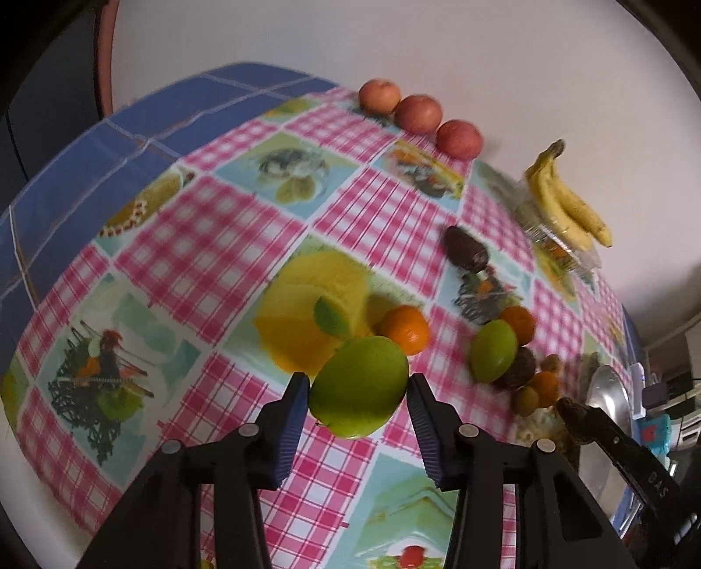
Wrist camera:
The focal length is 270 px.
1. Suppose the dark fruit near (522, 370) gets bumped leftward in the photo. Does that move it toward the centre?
yes
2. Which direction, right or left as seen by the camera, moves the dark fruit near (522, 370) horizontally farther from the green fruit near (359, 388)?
right
